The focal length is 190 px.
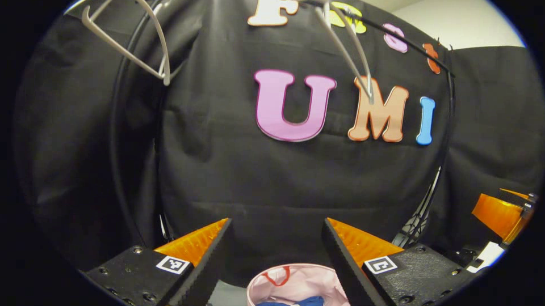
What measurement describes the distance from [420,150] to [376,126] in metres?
0.358

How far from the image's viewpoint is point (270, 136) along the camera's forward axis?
0.664 meters

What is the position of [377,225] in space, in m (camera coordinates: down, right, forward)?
(0.451, 0.542, 0.770)

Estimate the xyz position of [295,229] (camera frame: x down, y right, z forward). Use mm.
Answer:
(388, 98, 733)

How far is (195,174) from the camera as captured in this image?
0.625 meters

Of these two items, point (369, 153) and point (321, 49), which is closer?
point (321, 49)

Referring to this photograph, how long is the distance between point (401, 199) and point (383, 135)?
428 mm

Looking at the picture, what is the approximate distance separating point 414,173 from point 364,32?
2.777 feet

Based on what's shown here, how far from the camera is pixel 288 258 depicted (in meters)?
0.770

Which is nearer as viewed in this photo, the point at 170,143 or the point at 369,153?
the point at 170,143

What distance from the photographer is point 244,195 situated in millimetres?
683

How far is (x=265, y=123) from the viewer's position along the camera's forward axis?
0.652 metres

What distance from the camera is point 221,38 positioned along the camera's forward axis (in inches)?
22.21

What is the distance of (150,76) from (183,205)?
544 millimetres

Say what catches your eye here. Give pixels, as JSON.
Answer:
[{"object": "pink round hamper", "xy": [302, 280]}]

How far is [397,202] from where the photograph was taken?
74.9 cm

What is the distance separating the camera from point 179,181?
1.990 ft

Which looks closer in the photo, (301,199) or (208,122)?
(208,122)
